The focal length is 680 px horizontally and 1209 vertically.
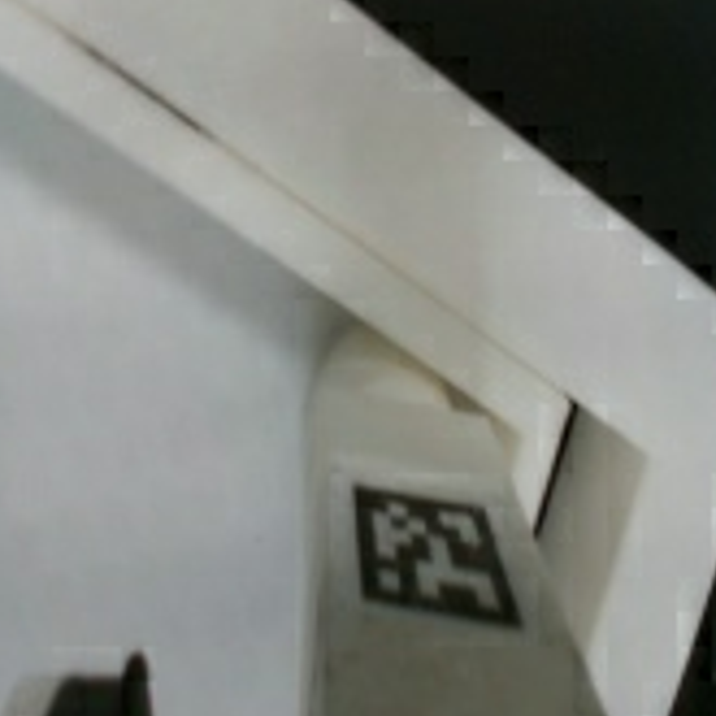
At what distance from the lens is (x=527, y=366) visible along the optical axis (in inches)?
5.07

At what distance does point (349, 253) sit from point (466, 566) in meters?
0.044

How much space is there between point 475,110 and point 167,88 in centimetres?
5.3

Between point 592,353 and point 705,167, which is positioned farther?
point 705,167

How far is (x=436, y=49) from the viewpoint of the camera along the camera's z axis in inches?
5.81

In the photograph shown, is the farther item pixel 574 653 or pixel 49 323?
pixel 49 323

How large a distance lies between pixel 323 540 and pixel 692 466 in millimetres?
82

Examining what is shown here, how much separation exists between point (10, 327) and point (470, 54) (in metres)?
0.103

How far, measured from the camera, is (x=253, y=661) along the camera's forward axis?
0.162m

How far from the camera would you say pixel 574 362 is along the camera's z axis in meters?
0.130

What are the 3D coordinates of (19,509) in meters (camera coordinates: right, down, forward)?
(-0.074, 0.019, 0.153)

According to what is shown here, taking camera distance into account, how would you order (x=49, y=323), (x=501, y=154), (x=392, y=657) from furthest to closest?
1. (x=49, y=323)
2. (x=501, y=154)
3. (x=392, y=657)

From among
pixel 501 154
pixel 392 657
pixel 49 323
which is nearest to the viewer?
pixel 392 657

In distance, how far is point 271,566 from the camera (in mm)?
159

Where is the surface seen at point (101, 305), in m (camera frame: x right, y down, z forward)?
(-0.055, -0.006, 0.148)

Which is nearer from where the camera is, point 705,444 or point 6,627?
point 705,444

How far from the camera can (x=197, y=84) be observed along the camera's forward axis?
0.116 meters

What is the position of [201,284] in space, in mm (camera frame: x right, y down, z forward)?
(-34, -9, 149)

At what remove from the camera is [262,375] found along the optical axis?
0.153 metres

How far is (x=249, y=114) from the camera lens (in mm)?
118

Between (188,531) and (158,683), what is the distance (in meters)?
0.023

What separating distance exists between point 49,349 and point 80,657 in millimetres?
41

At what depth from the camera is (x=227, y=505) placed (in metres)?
0.156
